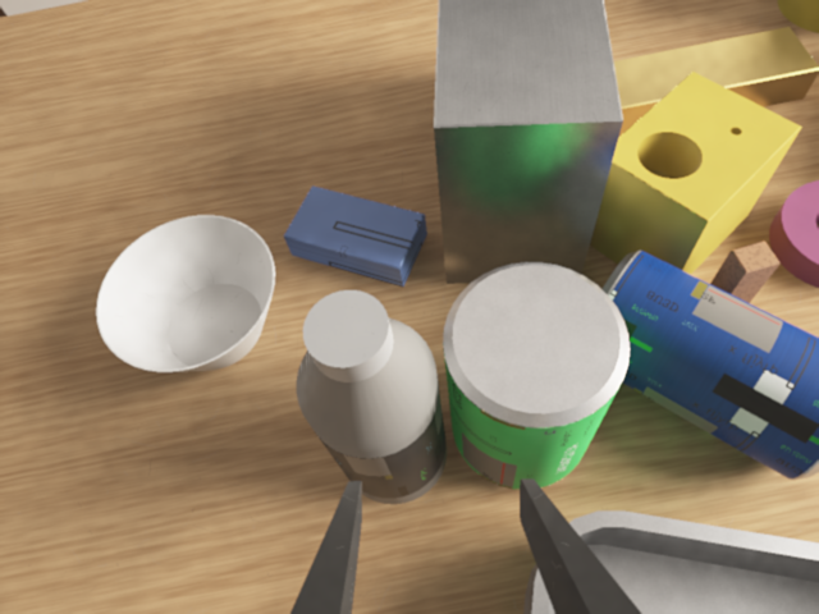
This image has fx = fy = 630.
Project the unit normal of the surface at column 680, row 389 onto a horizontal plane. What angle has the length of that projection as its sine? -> 68 degrees
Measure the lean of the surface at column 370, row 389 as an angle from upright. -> 28 degrees
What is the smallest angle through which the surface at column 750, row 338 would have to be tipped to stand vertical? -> 90 degrees
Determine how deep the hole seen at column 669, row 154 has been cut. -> 3.1 cm
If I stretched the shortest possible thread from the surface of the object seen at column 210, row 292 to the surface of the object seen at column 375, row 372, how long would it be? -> 6.1 cm
